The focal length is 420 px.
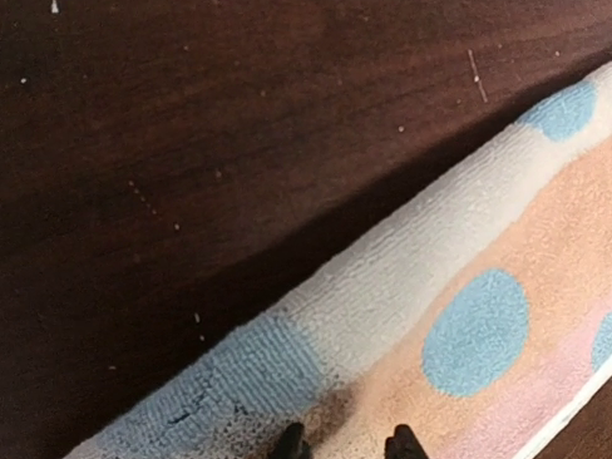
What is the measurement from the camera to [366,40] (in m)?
0.115

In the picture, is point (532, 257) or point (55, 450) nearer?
point (55, 450)

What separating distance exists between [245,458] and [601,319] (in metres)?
0.151

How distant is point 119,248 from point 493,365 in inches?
4.83

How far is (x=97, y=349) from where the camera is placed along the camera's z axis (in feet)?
0.340

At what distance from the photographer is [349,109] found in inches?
4.55

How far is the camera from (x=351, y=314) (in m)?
0.102

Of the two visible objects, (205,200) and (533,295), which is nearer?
(205,200)

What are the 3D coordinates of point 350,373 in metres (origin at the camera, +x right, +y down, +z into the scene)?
(0.011, 0.036, 0.102)

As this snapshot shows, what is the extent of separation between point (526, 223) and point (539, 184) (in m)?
0.014

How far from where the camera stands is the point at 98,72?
97mm

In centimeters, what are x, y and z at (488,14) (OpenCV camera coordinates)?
(6.3, -7.6, 12.5)

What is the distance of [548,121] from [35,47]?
0.523 ft

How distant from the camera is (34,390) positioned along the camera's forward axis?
9.9cm

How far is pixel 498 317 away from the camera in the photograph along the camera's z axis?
0.419ft

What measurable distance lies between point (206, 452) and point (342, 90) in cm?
10.1

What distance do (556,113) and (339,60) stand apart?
0.257 feet

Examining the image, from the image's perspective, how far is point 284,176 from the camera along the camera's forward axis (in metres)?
0.113

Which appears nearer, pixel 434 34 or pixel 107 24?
pixel 107 24

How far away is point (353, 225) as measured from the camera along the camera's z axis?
11.9 centimetres

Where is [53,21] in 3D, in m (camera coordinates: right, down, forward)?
(-0.070, -0.055, 0.092)
